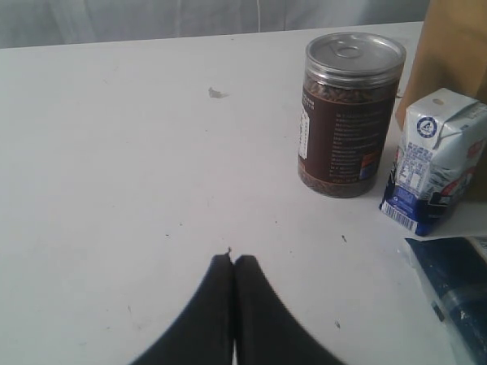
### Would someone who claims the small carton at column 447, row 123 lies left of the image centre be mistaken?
yes

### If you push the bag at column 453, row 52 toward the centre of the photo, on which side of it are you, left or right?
right

